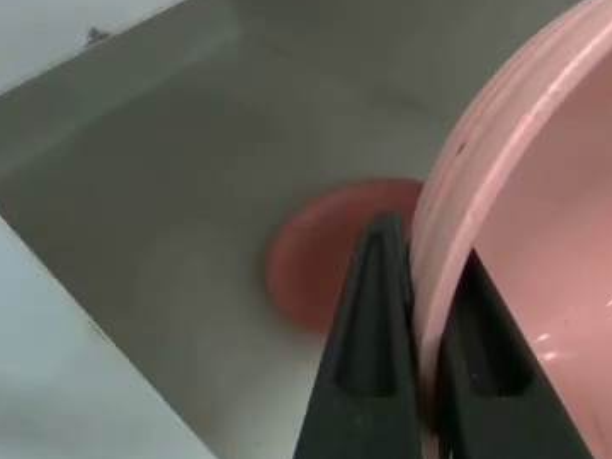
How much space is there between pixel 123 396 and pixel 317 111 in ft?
1.643

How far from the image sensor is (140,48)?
67.0 centimetres

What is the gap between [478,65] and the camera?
1.521 ft

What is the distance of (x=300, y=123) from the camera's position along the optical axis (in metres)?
0.610

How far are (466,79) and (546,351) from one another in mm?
376

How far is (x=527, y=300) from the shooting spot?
148mm

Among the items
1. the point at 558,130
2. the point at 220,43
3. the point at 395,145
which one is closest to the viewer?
the point at 558,130

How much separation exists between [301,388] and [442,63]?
1.002ft

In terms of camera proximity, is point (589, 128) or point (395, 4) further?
point (395, 4)

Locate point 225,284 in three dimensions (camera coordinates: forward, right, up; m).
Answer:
(0.466, -0.064, -0.046)

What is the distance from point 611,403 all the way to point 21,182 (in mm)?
604

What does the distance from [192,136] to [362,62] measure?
19.9 cm

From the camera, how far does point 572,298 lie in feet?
0.498

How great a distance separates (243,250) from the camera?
0.492 meters

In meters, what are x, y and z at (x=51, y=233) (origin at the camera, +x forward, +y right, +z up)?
(0.549, -0.233, -0.005)

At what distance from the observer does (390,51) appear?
53.1 cm

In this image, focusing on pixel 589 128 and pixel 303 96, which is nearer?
pixel 589 128

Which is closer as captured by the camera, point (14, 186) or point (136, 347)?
point (136, 347)

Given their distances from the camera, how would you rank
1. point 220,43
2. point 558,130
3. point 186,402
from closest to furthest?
point 558,130
point 186,402
point 220,43

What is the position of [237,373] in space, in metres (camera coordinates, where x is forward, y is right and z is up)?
(0.404, -0.048, -0.104)

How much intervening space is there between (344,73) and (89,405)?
50.5 cm

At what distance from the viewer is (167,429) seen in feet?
0.573

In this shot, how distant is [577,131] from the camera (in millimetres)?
132
